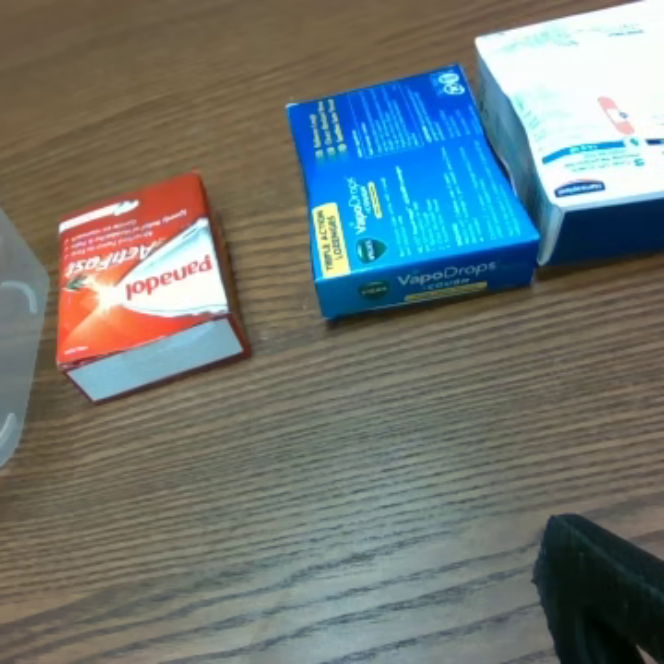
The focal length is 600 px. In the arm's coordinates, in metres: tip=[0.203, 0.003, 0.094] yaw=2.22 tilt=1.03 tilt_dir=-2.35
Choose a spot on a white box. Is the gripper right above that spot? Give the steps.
White box: at (639, 118)
Spot straight below the gripper: (325, 636)
Gap right in the picture ≈ 0.128 m
Gap up in the picture ≈ 0.160 m
Picture right, in the arm's axes = (cos(yaw), sin(yaw)) = (cos(2.22), sin(2.22)) = (-0.605, 0.797)
Picture up, in the arm's axes = (-sin(yaw), cos(yaw)) = (-0.797, -0.605)
Move = gap right × picture right + gap up × picture up = 0.128 × (-0.605, 0.797) + 0.160 × (-0.797, -0.605) = (-0.205, 0.005) m
Goal = tip + move = (0.203, 0.003) + (-0.205, 0.005) = (-0.002, 0.008) m
Length of the move = √((-0.205)² + 0.005²) = 0.205 m
Lined up (within 0.02 m)? 0.205 ≥ 0.02, so no
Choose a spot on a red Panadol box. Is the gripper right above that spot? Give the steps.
Red Panadol box: at (144, 284)
Spot straight below the gripper: (325, 636)
Gap right in the picture ≈ -0.061 m
Gap up in the picture ≈ 0.124 m
Picture right, in the arm's axes = (cos(yaw), sin(yaw)) = (cos(2.22), sin(2.22)) = (-0.605, 0.797)
Picture up, in the arm's axes = (-sin(yaw), cos(yaw)) = (-0.797, -0.605)
Move = gap right × picture right + gap up × picture up = -0.061 × (-0.605, 0.797) + 0.124 × (-0.797, -0.605) = (-0.062, -0.124) m
Goal = tip + move = (0.203, 0.003) + (-0.062, -0.124) = (0.141, -0.121) m
Length of the move = √((-0.062)² + (-0.124)²) = 0.139 m
Lined up (within 0.02 m)? 0.139 ≥ 0.02, so no
